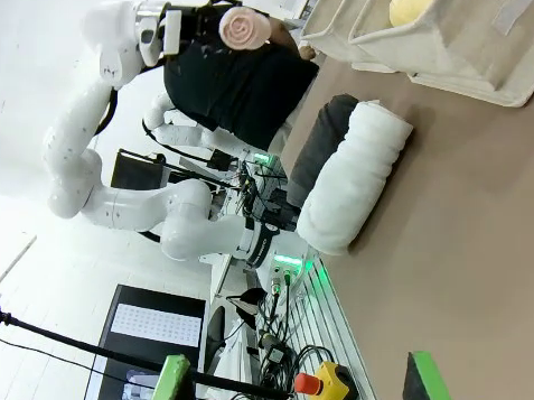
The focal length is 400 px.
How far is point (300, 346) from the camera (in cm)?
99.9
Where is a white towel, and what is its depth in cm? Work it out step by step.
Pixel: (355, 174)
Edges: (315, 249), (388, 110)
Size in the image = √((388 - 315)² + (249 - 110)²) = 157 px
Physical size ≈ 21.0 cm
Depth = focal length × physical size / size in the image = 400 × 21.0 / 157 = 53.5 cm
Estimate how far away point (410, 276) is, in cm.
43.1
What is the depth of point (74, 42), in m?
3.515
